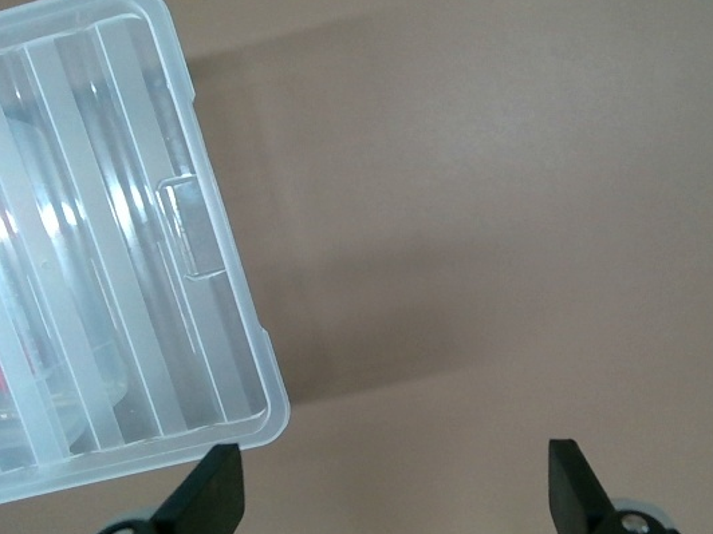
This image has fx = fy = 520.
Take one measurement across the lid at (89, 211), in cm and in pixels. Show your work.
Actual span ≈ 39.5 cm
Edge pixels: (42, 0), (147, 468)
Span in pixels = √((147 - 42)² + (468 - 0)²) = 480 px
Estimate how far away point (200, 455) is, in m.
0.448
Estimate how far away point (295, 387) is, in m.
0.632
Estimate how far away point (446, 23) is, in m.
0.561
